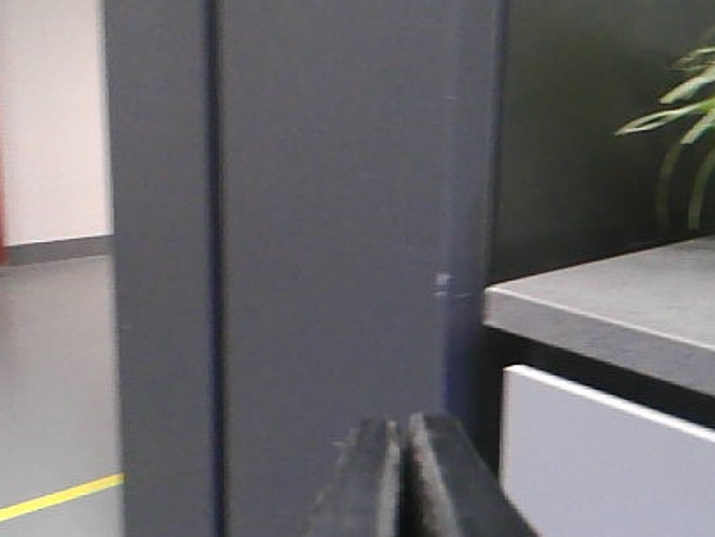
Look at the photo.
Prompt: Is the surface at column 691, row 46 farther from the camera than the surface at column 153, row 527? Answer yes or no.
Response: no

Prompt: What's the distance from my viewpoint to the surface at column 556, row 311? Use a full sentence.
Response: The surface at column 556, row 311 has a depth from the camera of 806 mm.

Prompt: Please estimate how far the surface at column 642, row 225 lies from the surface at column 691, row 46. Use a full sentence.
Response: The actual distance between the surface at column 642, row 225 and the surface at column 691, row 46 is close to 237 mm.

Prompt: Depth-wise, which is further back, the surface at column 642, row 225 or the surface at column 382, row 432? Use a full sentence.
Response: When the surface at column 642, row 225 and the surface at column 382, row 432 are compared by camera distance, the farther is the surface at column 642, row 225.

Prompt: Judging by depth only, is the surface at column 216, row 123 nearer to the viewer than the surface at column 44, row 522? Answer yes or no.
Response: yes

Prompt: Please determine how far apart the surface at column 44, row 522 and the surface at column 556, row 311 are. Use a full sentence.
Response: The Euclidean distance from the surface at column 44, row 522 to the surface at column 556, row 311 measures 1654 mm.

